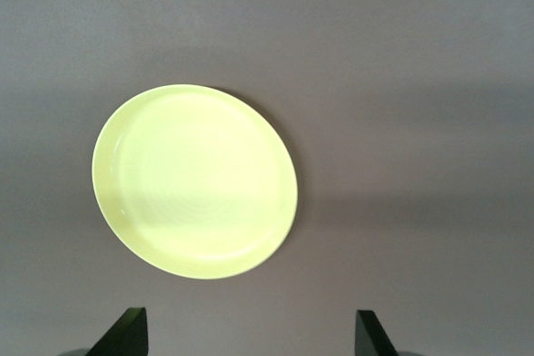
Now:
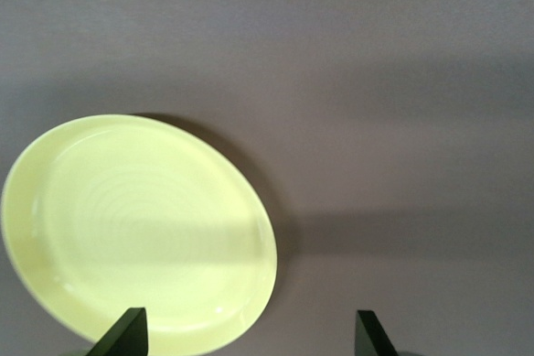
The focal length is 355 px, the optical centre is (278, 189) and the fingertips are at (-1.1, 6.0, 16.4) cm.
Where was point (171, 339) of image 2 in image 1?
[203, 265]
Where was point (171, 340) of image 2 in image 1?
[203, 267]
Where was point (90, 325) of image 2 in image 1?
[145, 252]
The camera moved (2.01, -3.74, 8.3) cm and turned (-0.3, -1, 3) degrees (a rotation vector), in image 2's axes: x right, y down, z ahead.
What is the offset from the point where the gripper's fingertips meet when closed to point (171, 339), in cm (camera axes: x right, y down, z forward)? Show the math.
In image 1: (203, 265)
Lens distortion: small
Corrected for the turn = (203, 265) rotated by (0.3, 1, -3) degrees = (214, 266)
Disparity in y = 266 - 339 = -73 px
Pixels from centre = 266 - 189 = 77 px
Depth = (focal length × move down - pixels from centre × move ahead) / disparity = (355 × (-3.74) - 77 × 8.3) / (-73) = (-1327.7 - 639.1) / (-73) = -1966.8 / (-73) = 26.9 cm
Right of the camera = (x - centre x) × depth / focal length = (171 - 278) × 26.9 / 355 = -8.1 cm
Down from the camera = (y - centre y) × depth / focal length = (339 - 189) × 26.9 / 355 = 11.4 cm
Offset = (right, down, depth) - fingertips = (-8.1, 11.4, 26.9) - (-1.1, 6.0, 16.4) = (-7.0, 5.4, 10.5) cm
Between the fingers? no
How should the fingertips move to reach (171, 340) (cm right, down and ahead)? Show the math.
In image 1: (203, 267)
Lens distortion: small
Corrected for the turn = (203, 267) rotated by (0.3, 1, -3) degrees = (214, 268)
Disparity in y = 268 - 340 = -72 px
Pixels from centre = 268 - 189 = 79 px
Depth = (focal length × move down - pixels from centre × move ahead) / disparity = (355 × (-3.74) - 79 × 8.3) / (-72) = (-1327.7 - 655.7) / (-72) = -1983.4 / (-72) = 27.5 cm
Right of the camera = (x - centre x) × depth / focal length = (171 - 278) × 27.5 / 355 = -8.3 cm
Down from the camera = (y - centre y) × depth / focal length = (340 - 189) × 27.5 / 355 = 11.7 cm
Offset = (right, down, depth) - fingertips = (-8.3, 11.7, 27.5) - (-1.1, 6.0, 16.4) = (-7.2, 5.7, 11.1) cm
Between the fingers? no
